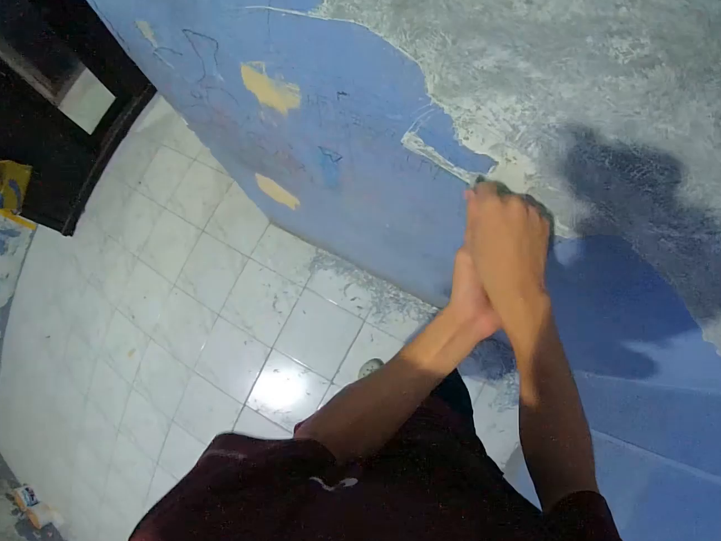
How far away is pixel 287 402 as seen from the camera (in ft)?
4.509

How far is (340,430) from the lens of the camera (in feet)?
1.265

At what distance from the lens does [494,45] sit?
0.197 m

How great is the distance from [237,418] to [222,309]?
49.6cm

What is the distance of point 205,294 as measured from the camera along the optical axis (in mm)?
1482

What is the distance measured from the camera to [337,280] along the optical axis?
1460mm

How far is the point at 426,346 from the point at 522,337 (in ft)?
0.359

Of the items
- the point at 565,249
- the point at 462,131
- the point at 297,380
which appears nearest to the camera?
the point at 462,131

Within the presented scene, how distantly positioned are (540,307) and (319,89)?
342 millimetres

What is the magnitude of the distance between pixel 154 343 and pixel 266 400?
25.49 inches

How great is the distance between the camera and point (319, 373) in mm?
1404

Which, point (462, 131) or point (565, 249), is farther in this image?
point (565, 249)

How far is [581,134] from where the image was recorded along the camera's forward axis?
0.731 feet

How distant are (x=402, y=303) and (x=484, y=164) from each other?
1113mm

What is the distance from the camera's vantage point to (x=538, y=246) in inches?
11.21

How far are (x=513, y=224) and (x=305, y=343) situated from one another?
126.6cm

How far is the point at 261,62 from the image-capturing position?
362 mm

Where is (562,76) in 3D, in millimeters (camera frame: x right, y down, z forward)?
(141, -142, 185)

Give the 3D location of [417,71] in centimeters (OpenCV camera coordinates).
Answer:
(4.8, -17.9, 26.7)

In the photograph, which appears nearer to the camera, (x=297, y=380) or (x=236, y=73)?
(x=236, y=73)

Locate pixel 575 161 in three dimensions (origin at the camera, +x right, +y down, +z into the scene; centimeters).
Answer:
(19.2, -10.3, 25.5)

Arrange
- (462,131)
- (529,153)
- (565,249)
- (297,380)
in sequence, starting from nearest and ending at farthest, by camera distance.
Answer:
(529,153) < (462,131) < (565,249) < (297,380)
